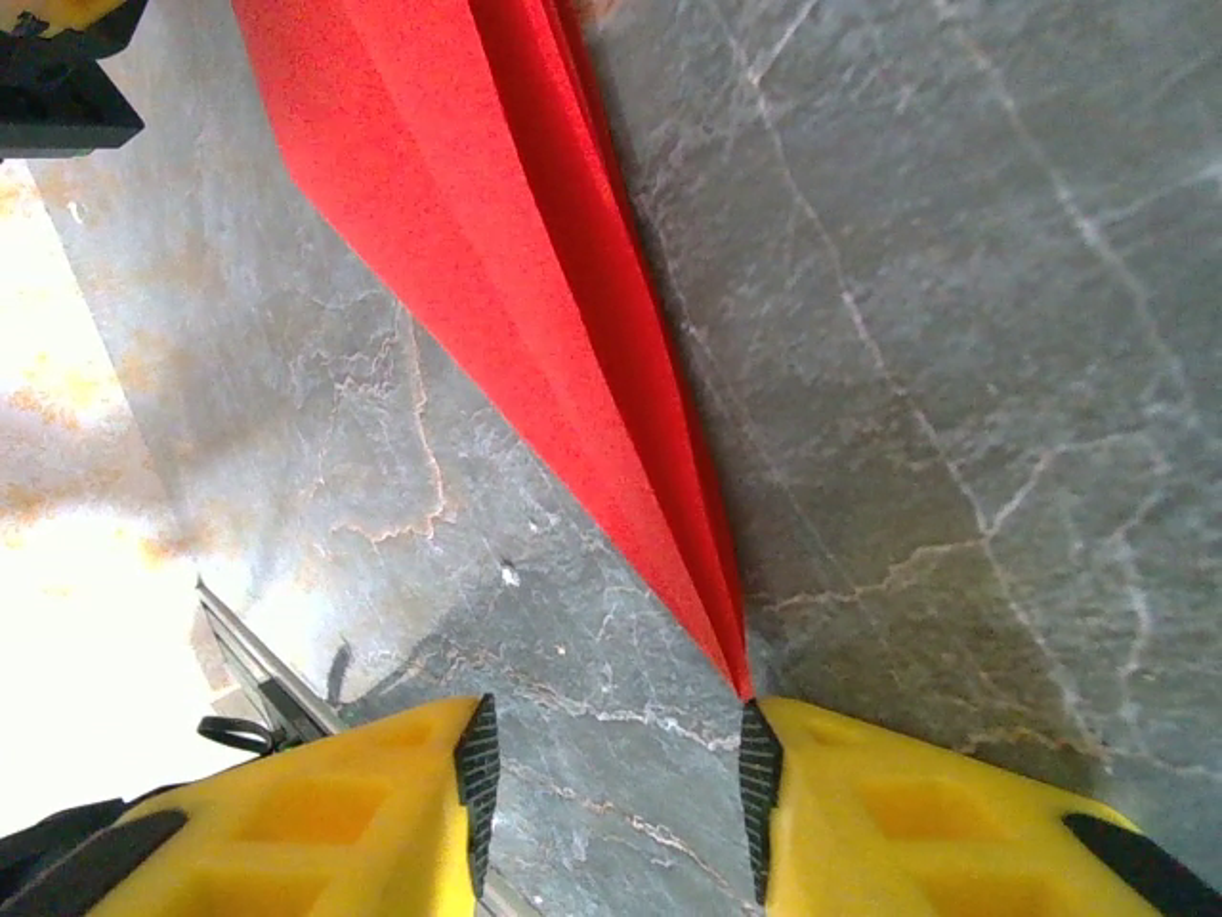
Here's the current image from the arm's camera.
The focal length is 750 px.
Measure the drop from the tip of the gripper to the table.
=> around 0.015 m
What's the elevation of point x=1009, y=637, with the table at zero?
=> around 0.000 m
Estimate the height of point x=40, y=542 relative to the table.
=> around 0.081 m
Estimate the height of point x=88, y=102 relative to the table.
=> around 0.026 m
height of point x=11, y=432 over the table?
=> around 0.068 m
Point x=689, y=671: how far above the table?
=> around 0.000 m
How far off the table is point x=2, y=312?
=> around 0.044 m
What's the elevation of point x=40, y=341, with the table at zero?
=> around 0.030 m
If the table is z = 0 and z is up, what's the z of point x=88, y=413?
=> around 0.021 m
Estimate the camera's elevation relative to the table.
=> around 0.057 m
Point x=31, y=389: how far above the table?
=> around 0.047 m
